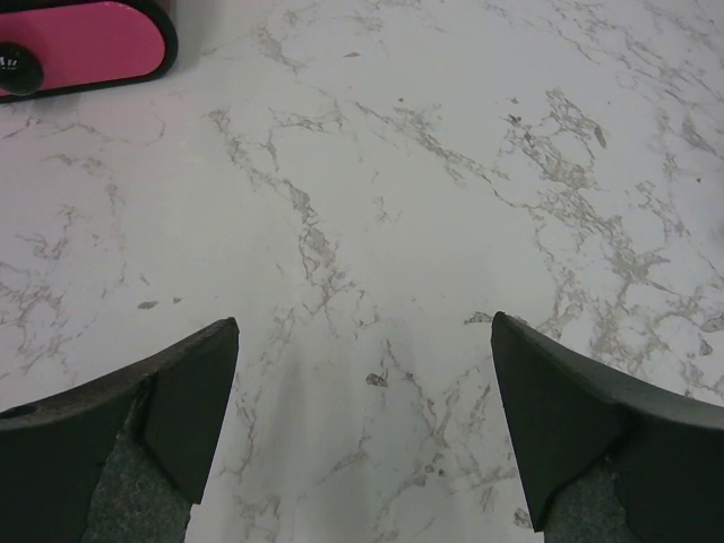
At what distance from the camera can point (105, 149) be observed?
28.7 cm

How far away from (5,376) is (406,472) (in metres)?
0.198

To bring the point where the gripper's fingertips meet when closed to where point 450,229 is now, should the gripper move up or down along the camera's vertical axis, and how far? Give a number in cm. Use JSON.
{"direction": "up", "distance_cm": 4.4}

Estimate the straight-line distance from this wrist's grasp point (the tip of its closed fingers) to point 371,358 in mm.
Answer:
72

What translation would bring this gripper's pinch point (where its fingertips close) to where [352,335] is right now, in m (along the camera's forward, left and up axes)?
(0.074, 0.006, -0.013)

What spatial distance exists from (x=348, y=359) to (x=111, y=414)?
0.146 metres

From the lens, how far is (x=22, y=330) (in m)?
0.225

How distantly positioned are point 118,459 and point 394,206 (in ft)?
0.683

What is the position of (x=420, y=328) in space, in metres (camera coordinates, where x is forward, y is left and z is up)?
(0.225, -0.026, -0.028)

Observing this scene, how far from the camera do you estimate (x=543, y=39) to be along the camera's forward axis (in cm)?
34.5

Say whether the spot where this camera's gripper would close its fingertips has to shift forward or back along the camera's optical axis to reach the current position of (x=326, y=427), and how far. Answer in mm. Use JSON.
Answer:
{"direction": "forward", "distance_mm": 52}

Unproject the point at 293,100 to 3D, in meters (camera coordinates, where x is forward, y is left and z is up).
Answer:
(0.309, 0.052, 0.121)

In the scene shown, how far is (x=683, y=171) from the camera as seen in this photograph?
277 millimetres

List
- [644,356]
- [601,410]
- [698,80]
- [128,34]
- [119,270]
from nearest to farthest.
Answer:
[601,410], [644,356], [119,270], [128,34], [698,80]

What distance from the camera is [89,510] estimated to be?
0.234ft

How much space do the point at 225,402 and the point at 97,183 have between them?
20.7cm

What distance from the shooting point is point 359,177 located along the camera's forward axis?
0.902 ft

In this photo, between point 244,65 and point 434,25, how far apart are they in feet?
0.504

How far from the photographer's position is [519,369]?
4.81 inches

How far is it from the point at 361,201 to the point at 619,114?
193mm

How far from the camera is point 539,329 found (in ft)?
0.736

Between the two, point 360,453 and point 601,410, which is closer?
point 601,410

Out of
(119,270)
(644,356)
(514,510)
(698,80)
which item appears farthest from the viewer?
(698,80)

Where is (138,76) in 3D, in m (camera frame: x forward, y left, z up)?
(0.313, 0.164, 0.140)

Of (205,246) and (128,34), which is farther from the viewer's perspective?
(128,34)

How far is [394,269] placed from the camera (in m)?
0.242

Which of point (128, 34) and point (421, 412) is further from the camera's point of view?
point (128, 34)
